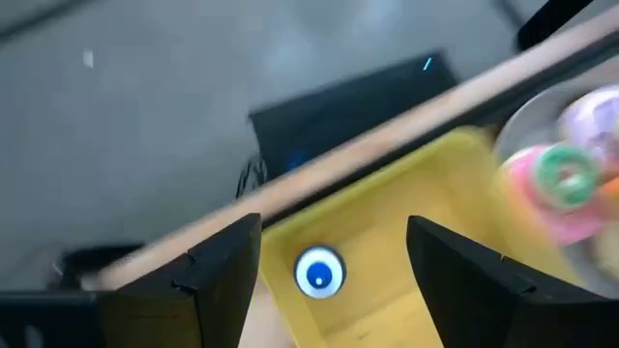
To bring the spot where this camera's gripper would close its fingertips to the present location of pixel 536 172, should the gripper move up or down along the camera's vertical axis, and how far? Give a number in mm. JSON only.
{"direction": "up", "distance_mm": 22}

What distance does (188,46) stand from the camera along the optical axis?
1.25 m

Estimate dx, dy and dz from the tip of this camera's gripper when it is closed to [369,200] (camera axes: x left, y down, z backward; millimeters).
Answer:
(-42, 3, -174)

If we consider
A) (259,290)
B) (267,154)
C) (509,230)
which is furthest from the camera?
(267,154)

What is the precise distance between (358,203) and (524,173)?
13.5 centimetres

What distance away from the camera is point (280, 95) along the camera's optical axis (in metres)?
1.20

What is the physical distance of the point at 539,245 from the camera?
8.62 inches

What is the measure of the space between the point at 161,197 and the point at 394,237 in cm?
107.0

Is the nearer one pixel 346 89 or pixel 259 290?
pixel 259 290

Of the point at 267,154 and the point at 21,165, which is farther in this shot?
the point at 21,165

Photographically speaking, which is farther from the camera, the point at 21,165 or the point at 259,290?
the point at 21,165

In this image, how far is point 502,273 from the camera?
6.7 centimetres

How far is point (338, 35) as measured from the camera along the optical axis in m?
1.24

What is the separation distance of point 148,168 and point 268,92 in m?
0.54

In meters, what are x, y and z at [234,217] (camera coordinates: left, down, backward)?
(0.070, 0.037, -0.283)

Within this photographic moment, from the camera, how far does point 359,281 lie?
0.27m

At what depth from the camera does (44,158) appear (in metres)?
1.19

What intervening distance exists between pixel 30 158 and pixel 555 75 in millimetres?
1589

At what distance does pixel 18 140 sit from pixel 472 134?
1.59m

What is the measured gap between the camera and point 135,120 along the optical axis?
1202mm

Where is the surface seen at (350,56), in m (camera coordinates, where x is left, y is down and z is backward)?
(-0.151, -0.470, -1.222)

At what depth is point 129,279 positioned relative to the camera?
10.83 inches

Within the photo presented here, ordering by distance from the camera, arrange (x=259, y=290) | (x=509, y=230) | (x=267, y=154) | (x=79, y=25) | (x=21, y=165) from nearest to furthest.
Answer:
(x=509, y=230) → (x=259, y=290) → (x=267, y=154) → (x=21, y=165) → (x=79, y=25)

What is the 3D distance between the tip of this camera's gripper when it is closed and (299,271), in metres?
0.08

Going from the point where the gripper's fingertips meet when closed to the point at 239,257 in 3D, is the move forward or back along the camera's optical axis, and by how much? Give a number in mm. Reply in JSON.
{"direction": "back", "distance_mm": 30}

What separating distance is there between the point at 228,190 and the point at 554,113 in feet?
3.31

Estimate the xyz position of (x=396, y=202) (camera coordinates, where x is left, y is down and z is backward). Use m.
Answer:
(-0.076, 0.023, -0.283)
